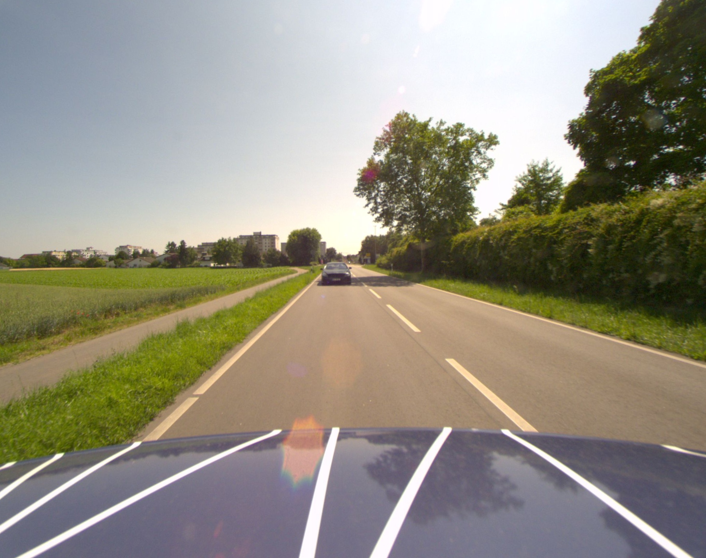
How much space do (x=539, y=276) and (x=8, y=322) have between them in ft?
60.6

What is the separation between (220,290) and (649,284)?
23603mm

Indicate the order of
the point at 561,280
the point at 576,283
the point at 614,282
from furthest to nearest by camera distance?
the point at 561,280 → the point at 576,283 → the point at 614,282

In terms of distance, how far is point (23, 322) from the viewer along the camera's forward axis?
10072 mm

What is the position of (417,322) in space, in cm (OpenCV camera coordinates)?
(166, 111, 882)

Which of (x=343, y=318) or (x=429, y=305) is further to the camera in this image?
(x=429, y=305)

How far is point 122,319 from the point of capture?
12713mm

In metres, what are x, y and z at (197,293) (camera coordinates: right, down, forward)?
(-9.58, 0.87, 19.80)

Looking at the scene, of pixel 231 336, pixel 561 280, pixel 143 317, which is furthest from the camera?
pixel 143 317

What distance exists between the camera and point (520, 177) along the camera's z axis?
2417 cm

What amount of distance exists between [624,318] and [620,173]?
331 inches

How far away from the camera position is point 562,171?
78.2 feet

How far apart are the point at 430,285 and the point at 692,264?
40.7ft

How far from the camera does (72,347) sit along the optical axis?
9240mm

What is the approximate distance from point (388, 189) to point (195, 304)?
20.4 meters

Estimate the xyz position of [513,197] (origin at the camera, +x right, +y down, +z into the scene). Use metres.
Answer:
(12.55, -6.42, 26.45)

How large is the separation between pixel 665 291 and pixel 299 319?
8.90 meters

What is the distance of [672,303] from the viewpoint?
8.09 metres

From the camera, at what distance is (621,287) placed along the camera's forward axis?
9275mm

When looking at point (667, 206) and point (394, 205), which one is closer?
point (667, 206)

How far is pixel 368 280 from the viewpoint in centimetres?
2489

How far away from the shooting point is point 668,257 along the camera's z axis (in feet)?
25.6

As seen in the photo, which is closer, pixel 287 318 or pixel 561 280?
pixel 287 318
